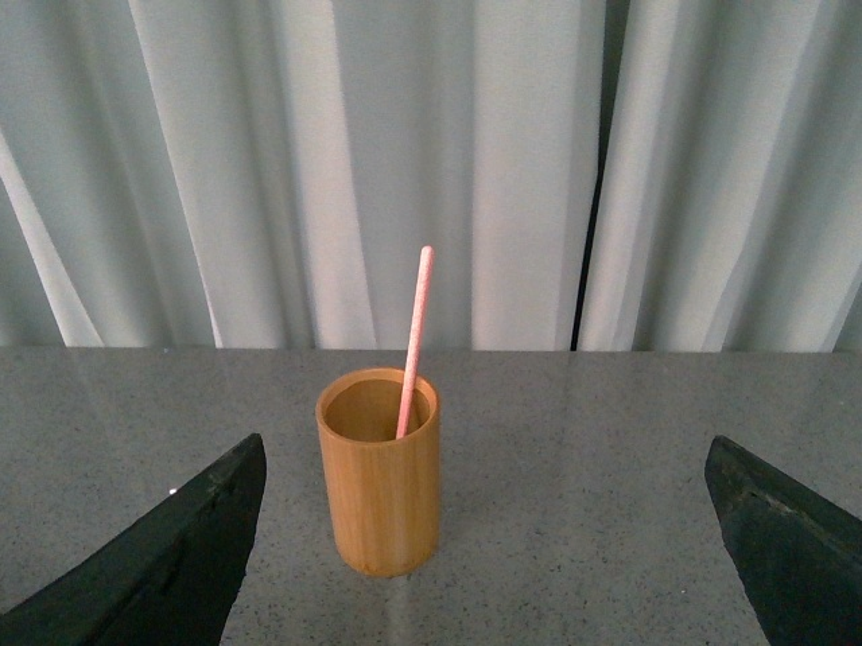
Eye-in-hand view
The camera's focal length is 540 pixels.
Prompt: Should the hand be moved left or right to match up with the pinkish chopstick at (416, 335)?
Response: left

Prompt: What does the arm have to do, in the gripper's frame, to bring its fingertips to the holder at (379, 474)?
Response: 4.1 cm to the left, 17.2 cm down, 16.5 cm forward

Prompt: By how much should the gripper move forward to bring its tips level with the pinkish chopstick at (416, 335)?
Response: 24.1 cm

